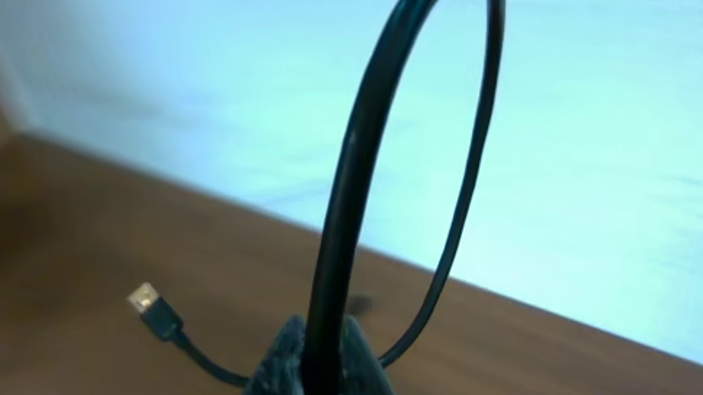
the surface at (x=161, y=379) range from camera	0.487 m.
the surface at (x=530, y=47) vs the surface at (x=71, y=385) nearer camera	The surface at (x=530, y=47).
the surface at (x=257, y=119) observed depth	0.610 m.
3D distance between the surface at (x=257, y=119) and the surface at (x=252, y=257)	0.182 m.
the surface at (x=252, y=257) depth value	0.618 m.
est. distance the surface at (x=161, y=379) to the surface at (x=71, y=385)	0.096 m.
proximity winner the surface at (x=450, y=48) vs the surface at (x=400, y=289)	The surface at (x=450, y=48).
